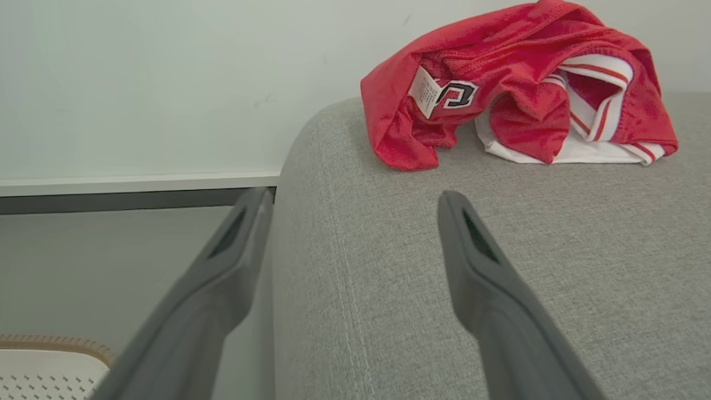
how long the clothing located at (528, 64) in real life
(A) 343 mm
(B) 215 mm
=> (B) 215 mm
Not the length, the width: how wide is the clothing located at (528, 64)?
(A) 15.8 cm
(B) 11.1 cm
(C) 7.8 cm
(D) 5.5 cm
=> (B) 11.1 cm
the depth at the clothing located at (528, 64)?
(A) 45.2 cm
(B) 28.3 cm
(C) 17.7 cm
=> (B) 28.3 cm
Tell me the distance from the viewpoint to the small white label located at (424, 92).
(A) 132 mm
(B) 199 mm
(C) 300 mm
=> (C) 300 mm
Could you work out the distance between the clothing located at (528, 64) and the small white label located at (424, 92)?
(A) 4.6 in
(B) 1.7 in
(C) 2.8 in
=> (C) 2.8 in
